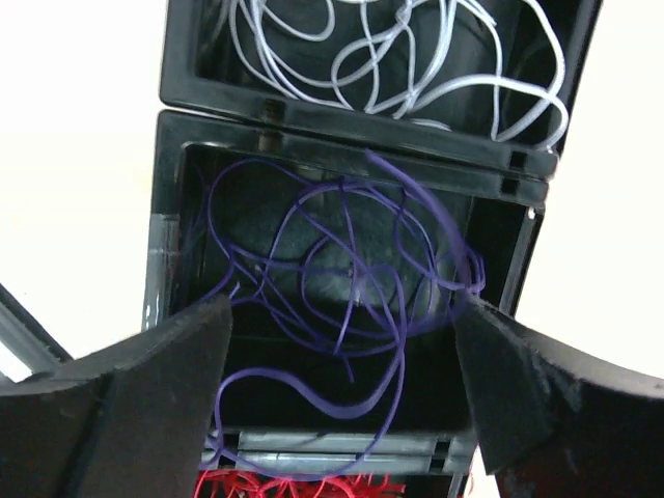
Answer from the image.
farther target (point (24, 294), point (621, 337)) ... Point (621, 337)
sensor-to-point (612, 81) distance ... 23.0 cm
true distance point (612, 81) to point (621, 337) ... 16.8 cm
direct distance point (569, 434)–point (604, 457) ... 0.9 cm
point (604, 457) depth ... 6.2 cm
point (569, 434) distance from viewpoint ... 7.1 cm
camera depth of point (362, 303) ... 23.3 cm
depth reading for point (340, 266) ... 22.6 cm
